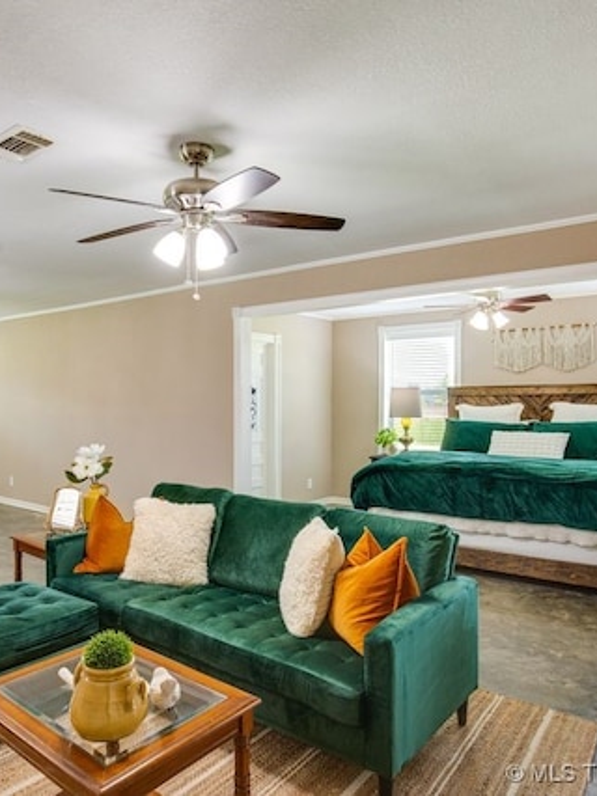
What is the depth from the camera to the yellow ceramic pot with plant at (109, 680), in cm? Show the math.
Edge pixels: (109, 629), (109, 746)
Real span parallel to the image plane ≈ 30.7 cm
Span in pixels = 746 - 629 = 117 px
Focal length ≈ 600 px
Distance = focal length · real span / span in pixels = 600 · 30.7 / 117 = 157.4 cm
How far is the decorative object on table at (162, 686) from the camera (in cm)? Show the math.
Edge pixels: (160, 666), (160, 712)
Real span parallel to the image plane ≈ 13.5 cm
Span in pixels = 712 - 666 = 46 px
Distance = focal length · real span / span in pixels = 600 · 13.5 / 46 = 176.1 cm
